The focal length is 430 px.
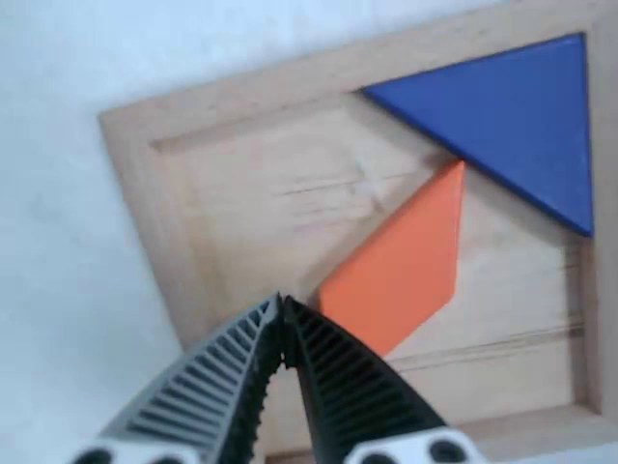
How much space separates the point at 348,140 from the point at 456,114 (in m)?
0.026

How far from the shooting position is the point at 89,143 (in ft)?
0.367

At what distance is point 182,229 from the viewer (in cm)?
11.7

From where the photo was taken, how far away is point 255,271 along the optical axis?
11.9 cm

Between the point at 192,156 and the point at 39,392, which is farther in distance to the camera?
the point at 39,392

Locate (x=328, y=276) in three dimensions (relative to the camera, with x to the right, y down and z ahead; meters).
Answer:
(0.005, 0.012, 0.119)

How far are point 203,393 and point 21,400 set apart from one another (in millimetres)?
84

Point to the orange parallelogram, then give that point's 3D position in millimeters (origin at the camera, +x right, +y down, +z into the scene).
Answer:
(396, 272), at (23, 10, 116)

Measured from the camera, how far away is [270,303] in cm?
11.8

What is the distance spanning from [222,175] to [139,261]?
3.4 centimetres

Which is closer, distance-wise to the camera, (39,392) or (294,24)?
(294,24)

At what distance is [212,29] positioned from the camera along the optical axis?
10.3 cm

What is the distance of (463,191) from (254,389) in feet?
0.227

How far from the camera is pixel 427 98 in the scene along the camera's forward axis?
0.102 m

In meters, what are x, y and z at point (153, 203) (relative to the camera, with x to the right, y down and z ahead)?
(-0.041, -0.008, 0.115)

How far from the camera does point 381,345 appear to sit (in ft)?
0.400

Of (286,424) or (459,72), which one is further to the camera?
(286,424)

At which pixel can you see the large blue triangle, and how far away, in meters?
(512, 127), 0.103 meters

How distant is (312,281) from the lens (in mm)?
120
